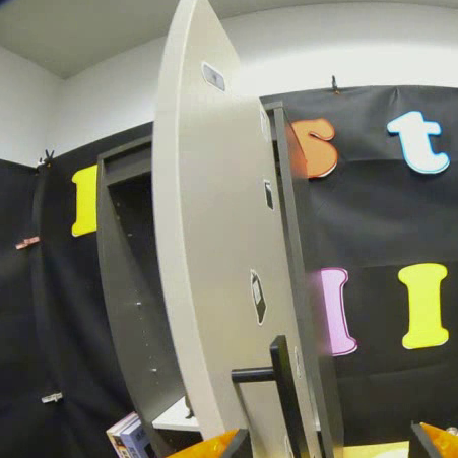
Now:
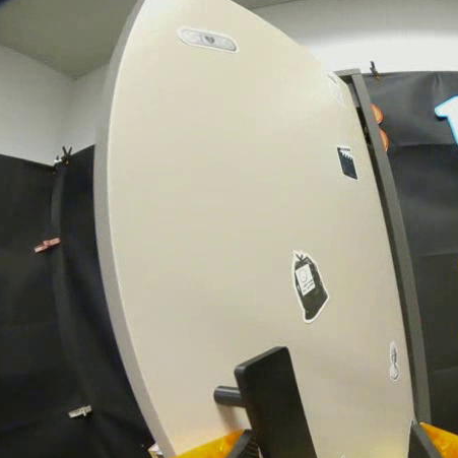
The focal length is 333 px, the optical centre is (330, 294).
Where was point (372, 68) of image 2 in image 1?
[332, 83]
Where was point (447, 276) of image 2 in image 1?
[385, 287]
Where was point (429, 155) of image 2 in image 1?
[377, 170]
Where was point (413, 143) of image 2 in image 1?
[362, 159]
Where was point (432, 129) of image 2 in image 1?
[382, 145]
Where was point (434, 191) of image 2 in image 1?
[377, 205]
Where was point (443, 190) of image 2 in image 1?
[387, 204]
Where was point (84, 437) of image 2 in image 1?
[55, 421]
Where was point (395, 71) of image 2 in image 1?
[355, 86]
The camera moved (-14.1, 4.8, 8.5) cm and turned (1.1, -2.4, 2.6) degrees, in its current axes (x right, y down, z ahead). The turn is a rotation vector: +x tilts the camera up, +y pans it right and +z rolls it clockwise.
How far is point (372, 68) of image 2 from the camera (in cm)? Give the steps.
In image 1: (332, 83)
Lens distortion: too large to triangulate
Depth ≈ 91.6 cm
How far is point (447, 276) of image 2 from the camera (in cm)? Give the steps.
In image 1: (385, 287)
Lens distortion: too large to triangulate
Depth ≈ 100.5 cm
